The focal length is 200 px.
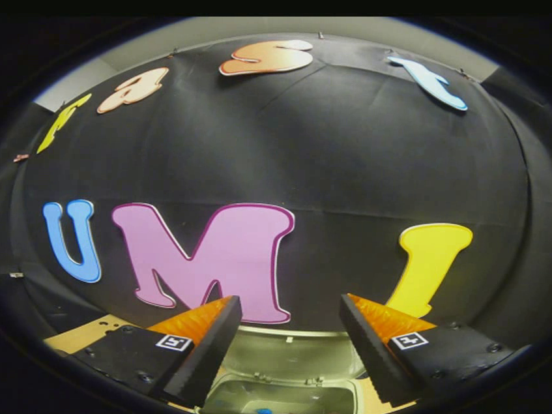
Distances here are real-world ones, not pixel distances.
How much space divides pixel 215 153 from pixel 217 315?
0.820ft

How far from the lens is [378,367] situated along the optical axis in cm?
4.8

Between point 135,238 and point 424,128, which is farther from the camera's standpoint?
point 135,238

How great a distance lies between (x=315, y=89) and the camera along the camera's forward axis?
10.04 inches

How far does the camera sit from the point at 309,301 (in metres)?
0.286

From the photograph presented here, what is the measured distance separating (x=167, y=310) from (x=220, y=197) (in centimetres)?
31.9

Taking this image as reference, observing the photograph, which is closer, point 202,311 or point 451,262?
point 202,311

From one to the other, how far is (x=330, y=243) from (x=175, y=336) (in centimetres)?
24.6

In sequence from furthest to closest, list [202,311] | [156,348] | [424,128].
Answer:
[424,128] → [202,311] → [156,348]

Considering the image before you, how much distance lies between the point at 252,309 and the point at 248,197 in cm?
21.6

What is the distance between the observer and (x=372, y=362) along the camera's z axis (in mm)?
55

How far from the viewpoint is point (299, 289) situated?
285 mm

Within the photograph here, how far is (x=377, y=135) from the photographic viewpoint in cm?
25.1

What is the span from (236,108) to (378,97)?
0.236m

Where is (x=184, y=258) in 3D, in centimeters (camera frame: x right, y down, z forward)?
(-15.7, 9.3, 29.8)

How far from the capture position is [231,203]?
0.282 m

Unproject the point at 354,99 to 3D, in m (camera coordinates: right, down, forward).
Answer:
(0.119, -0.205, 0.249)

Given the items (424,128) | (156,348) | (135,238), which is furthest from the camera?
(135,238)

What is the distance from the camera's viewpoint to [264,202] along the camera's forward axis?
0.908ft

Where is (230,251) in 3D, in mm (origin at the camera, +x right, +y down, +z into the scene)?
(-70, 76, 288)

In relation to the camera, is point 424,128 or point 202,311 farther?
point 424,128

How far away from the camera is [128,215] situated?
303 millimetres

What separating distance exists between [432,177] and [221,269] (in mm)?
391
